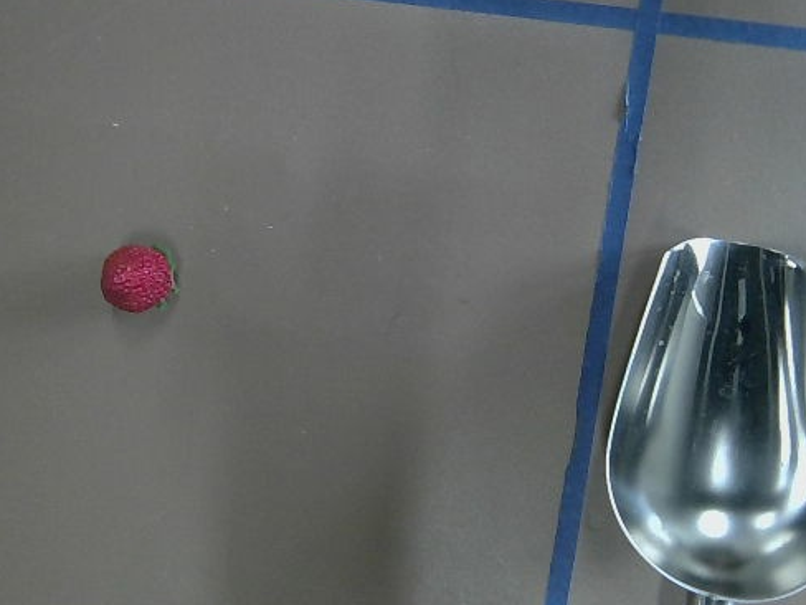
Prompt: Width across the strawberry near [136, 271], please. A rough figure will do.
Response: 3 cm or so.

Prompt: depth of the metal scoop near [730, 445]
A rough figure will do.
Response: 31 cm from the camera.

